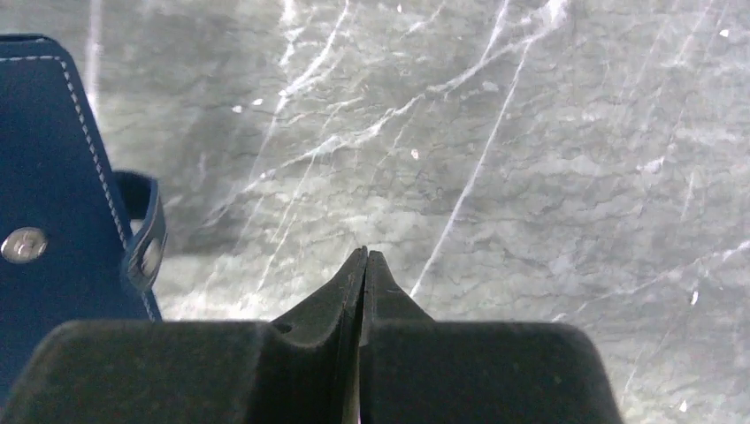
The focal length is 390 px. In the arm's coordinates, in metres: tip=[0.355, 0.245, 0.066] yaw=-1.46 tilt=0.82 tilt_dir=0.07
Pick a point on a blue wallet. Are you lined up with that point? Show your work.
Blue wallet: pixel (79, 265)
Spot straight below the gripper: (367, 240)
Error right in the image ≈ -0.088 m
Error up in the image ≈ 0.003 m
Image right, in the arm's axes = (cos(yaw), sin(yaw)) = (cos(-1.46), sin(-1.46)) = (0.111, -0.994)
Image up, in the arm's axes = (-sin(yaw), cos(yaw)) = (0.994, 0.111)
Move = error right × image right + error up × image up = -0.088 × (0.111, -0.994) + 0.003 × (0.994, 0.111) = (-0.007, 0.088) m
Goal = tip + move = (0.355, 0.245) + (-0.007, 0.088) = (0.348, 0.333) m
Length of the move = √((-0.007)² + 0.088²) = 0.088 m
Lined up (within 0.02 m)? 0.088 ≥ 0.02, so no
